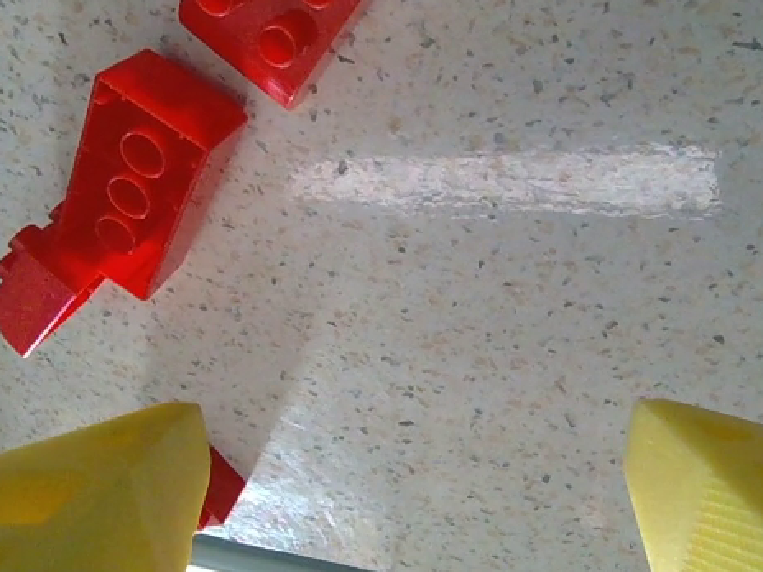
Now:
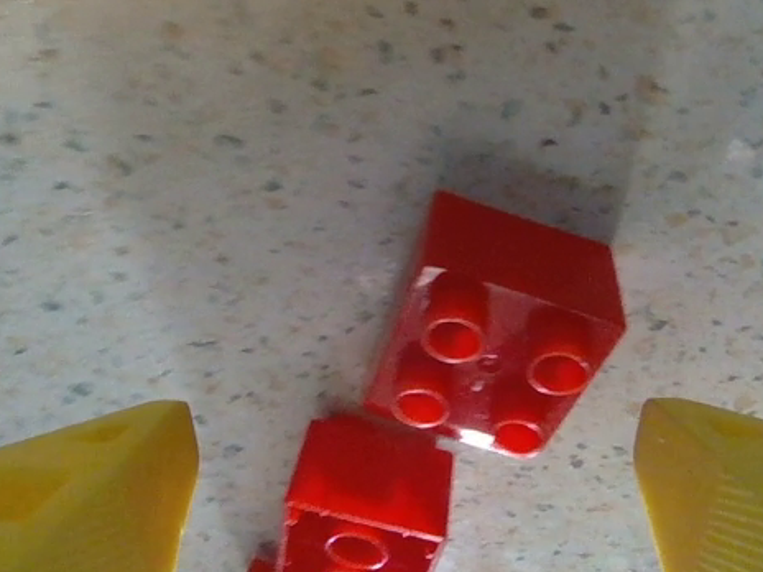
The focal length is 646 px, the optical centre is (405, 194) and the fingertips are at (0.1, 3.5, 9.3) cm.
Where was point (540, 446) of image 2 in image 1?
[299, 87]
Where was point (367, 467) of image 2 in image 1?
[174, 87]
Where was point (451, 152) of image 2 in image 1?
out of view
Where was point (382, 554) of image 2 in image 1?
[161, 163]
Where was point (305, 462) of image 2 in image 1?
[126, 62]
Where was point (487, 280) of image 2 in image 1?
out of view
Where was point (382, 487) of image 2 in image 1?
[178, 101]
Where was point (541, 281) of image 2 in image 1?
out of view
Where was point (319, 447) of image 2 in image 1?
[142, 59]
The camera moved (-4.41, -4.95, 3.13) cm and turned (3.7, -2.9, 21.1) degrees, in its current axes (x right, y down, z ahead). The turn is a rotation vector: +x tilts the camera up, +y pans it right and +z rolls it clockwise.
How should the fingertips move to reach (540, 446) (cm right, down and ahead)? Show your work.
Same point in image 1: (299, 87)
Lens distortion: small
Corrected for the turn = (299, 87) rotated by (-3.7, 2.9, -21.1) degrees = (309, 168)
Parallax in y = 168 − 446 = -278 px
Pixels from centre = 168 − 194 = -26 px
Depth = (focal length × move down − pixels from centre × move ahead) ÷ parallax = (646 × (-4.95) − (-26) × 3.13) ÷ (-278) = (-3197.7 − (-81.38)) ÷ (-278) = -3116.32 ÷ (-278) = 11.2 cm
Right of the camera = (x − centre x) × depth ÷ focal length = (540 − 405) × 11.2 ÷ 646 = 2.3 cm
Down from the camera = (y − centre y) × depth ÷ focal length = (446 − 194) × 11.2 ÷ 646 = 4.4 cm
From the fingertips = (right, down, depth) − fingertips = (2.3, 4.4, 11.2) − (0.1, 3.5, 9.3) = (2.2, 0.9, 1.9) cm
Would closing now pinch that exact spot? maybe
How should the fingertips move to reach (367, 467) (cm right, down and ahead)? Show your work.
Same point in image 1: (174, 87)
Lens distortion: small
Corrected for the turn = (174, 87) rotated by (-3.7, 2.9, -21.1) degrees = (196, 212)
Parallax in y = 212 − 467 = -255 px
Pixels from centre = 212 − 194 = 18 px
Depth = (focal length × move down − pixels from centre × move ahead) ÷ parallax = (646 × (-4.95) − 18 × 3.13) ÷ (-255) = (-3197.7 − 56.34) ÷ (-255) = -3254.04 ÷ (-255) = 12.8 cm
Right of the camera = (x − centre x) × depth ÷ focal length = (367 − 405) × 12.8 ÷ 646 = -0.8 cm
Down from the camera = (y − centre y) × depth ÷ focal length = (467 − 194) × 12.8 ÷ 646 = 5.4 cm
From the fingertips = (right, down, depth) − fingertips = (-0.8, 5.4, 12.8) − (0.1, 3.5, 9.3) = (-0.9, 1.9, 3.5) cm
Would closing now pinch that exact spot? no
